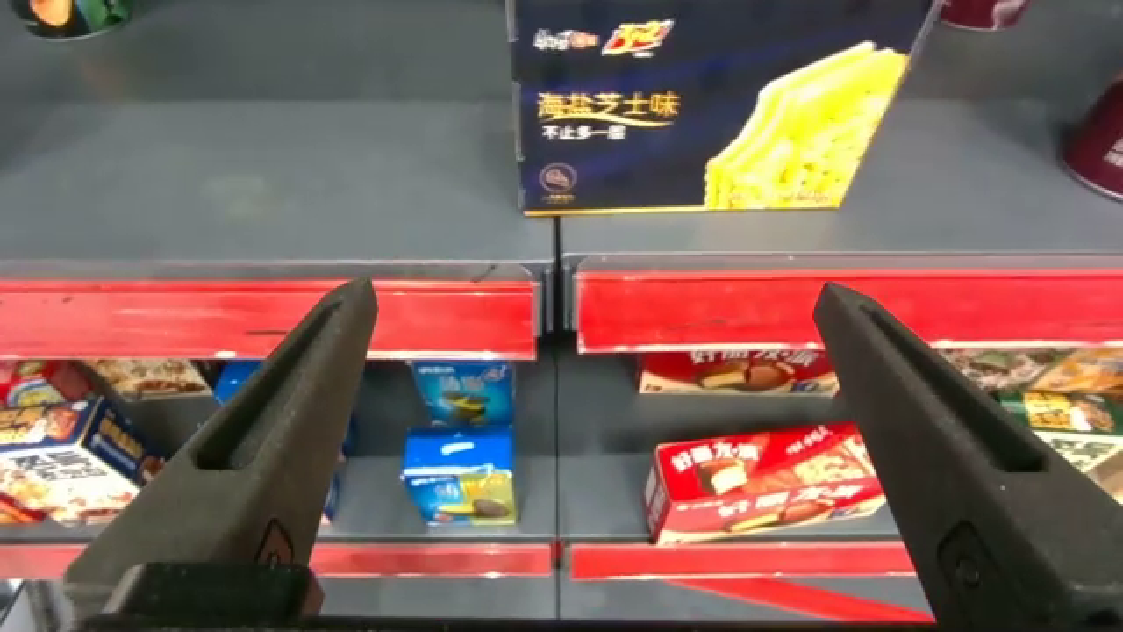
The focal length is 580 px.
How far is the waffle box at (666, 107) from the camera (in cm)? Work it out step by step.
Actual size ~ 15.6 cm
Edges: (516, 107), (886, 107)
Size in the image = 886 - 516 = 370 px
Distance = focal length * actual size / size in the image = 580 * 15.6 / 370 = 24.5 cm
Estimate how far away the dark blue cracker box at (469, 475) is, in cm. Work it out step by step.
Actual size ~ 9.6 cm
Edges: (402, 477), (513, 475)
Size in the image = sqrt((513 - 402)**2 + (477 - 475)**2) = 111 px
Distance = focal length * actual size / size in the image = 580 * 9.6 / 111 = 50.2 cm
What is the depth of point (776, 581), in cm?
62.5
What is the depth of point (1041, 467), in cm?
7.8
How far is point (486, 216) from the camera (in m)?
0.29
